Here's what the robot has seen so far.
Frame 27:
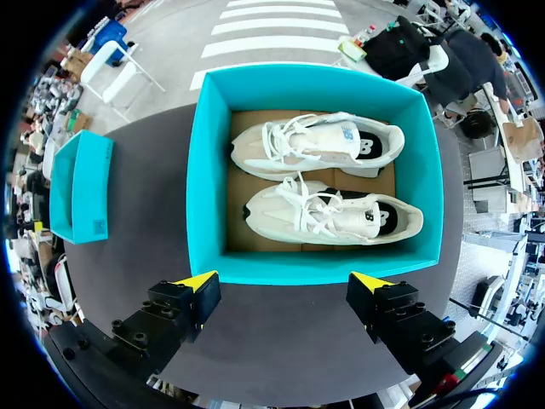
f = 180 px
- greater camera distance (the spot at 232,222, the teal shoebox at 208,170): The spot at 232,222.
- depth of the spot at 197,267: 20.3 cm.
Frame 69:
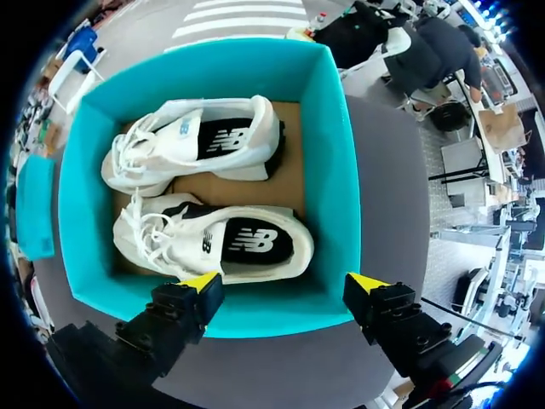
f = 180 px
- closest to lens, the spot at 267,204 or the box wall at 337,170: The box wall at 337,170.
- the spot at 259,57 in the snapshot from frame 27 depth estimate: 105.9 cm.
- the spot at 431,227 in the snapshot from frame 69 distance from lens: 127.2 cm.
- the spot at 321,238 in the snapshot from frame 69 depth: 21.4 cm.
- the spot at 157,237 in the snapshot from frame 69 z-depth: 15.7 cm.
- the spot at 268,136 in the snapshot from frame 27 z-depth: 24.4 cm.
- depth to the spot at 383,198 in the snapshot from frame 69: 30.2 cm.
